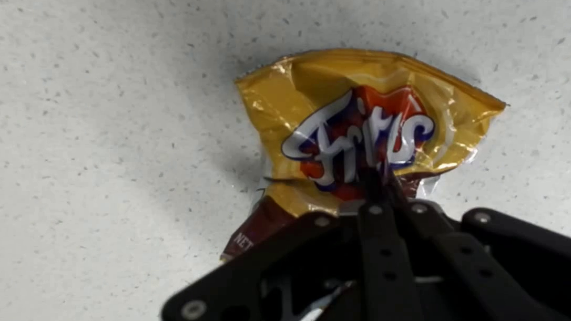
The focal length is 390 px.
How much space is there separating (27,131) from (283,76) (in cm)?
15.9

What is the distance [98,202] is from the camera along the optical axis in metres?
0.24

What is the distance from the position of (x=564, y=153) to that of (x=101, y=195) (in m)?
0.26

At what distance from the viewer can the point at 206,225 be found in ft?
0.78

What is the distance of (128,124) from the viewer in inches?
8.42

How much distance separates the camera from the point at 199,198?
0.23 metres

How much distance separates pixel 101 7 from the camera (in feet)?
0.61

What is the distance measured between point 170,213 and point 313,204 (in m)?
0.10

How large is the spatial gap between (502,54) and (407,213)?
93mm

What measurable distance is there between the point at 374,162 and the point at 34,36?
0.584ft

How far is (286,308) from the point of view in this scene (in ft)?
0.35

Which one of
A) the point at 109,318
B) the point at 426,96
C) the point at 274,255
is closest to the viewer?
the point at 274,255

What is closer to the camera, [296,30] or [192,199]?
[296,30]

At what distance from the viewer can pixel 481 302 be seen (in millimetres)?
78

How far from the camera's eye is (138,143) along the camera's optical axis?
21.9 cm

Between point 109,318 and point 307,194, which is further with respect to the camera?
point 109,318

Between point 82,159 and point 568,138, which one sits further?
point 82,159

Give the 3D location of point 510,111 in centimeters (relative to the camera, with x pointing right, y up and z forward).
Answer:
(10.5, 2.3, 17.4)

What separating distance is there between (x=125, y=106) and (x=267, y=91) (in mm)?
87

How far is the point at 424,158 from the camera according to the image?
6.51 inches

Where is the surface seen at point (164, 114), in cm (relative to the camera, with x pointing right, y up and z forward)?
(-6.3, 2.4, 20.7)

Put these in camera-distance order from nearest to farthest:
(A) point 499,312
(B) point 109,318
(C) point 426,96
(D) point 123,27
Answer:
(A) point 499,312
(C) point 426,96
(D) point 123,27
(B) point 109,318

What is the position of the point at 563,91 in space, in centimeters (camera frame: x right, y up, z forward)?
(12.4, 3.1, 16.6)
